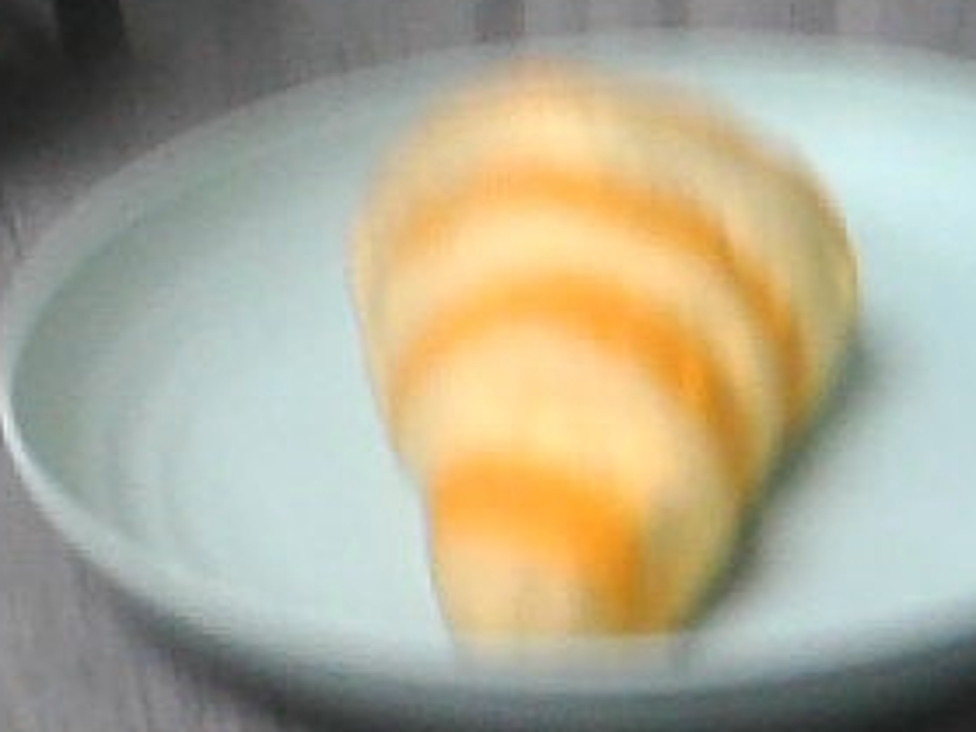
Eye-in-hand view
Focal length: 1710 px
What does the bread measure across? A rough figure will do. Don't use digits.
seventy-six millimetres
Need depth of the bread from the camera. A rough figure will do. Don't use digits.
two hundred forty-five millimetres
